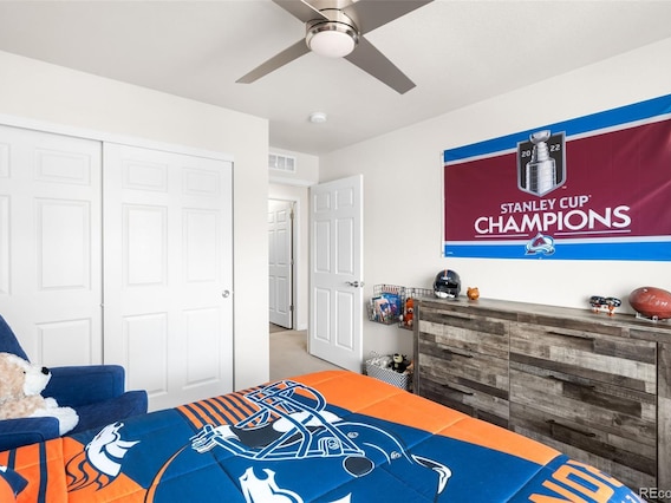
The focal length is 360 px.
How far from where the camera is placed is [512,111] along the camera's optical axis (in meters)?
2.65

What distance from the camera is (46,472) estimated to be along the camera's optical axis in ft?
3.45

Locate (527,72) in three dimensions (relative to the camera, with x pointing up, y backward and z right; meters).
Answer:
(1.19, -2.36, 1.27)

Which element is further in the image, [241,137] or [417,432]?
[241,137]

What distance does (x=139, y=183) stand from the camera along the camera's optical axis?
8.90ft

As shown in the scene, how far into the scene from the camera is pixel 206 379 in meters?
3.00

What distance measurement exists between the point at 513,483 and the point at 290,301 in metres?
4.94

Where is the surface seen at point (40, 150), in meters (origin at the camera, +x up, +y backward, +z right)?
(0.66, -2.34, -1.92)

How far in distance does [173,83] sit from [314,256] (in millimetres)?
2314

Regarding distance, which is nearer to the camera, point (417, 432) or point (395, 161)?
point (417, 432)

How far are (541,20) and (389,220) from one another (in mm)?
2030

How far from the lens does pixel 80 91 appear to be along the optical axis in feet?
8.08

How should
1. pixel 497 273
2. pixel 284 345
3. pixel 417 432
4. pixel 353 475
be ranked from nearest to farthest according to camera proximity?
1. pixel 353 475
2. pixel 417 432
3. pixel 497 273
4. pixel 284 345

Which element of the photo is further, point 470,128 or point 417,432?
point 470,128

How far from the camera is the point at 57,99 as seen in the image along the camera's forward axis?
2.38 metres

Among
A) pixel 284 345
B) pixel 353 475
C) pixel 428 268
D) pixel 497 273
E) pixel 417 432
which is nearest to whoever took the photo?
pixel 353 475

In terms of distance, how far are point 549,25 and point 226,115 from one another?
241cm

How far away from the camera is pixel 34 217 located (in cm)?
231

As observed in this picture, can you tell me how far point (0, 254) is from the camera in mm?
2209

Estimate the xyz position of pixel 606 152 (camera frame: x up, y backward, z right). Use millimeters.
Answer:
(612, -2205, 1684)

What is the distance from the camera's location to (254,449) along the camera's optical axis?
46.2 inches

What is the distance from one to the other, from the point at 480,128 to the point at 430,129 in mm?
482

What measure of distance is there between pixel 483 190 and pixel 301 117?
168cm
